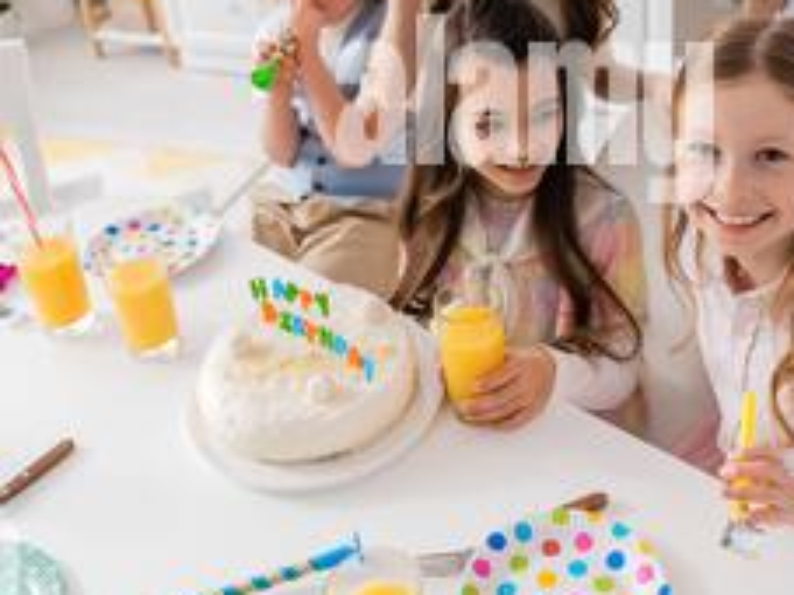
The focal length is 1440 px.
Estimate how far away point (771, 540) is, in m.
1.222
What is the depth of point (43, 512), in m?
1.309
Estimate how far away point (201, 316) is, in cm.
157.6
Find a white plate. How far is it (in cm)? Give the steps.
Location: (337, 463)
Endpoints: (225, 474), (442, 400)
Size in pixels = sqrt((442 - 225)^2 + (474 - 400)^2) = 229 px
True size ≈ 21.1 cm
Distance = focal length * true size / size in pixels = 1440 * 21.1 / 229 = 132.7 cm
